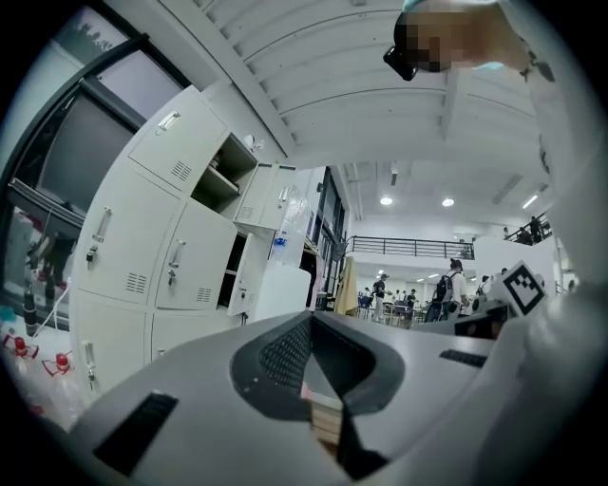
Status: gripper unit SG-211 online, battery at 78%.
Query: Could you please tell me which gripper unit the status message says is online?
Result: The gripper unit that is online is SG-211.
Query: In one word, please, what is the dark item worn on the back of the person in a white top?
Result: Backpack
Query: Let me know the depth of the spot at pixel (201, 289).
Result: 53.9 cm
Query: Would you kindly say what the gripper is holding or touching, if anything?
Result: It doesn't clearly appear to be holding anything.
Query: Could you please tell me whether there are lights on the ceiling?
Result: Yes, there are.
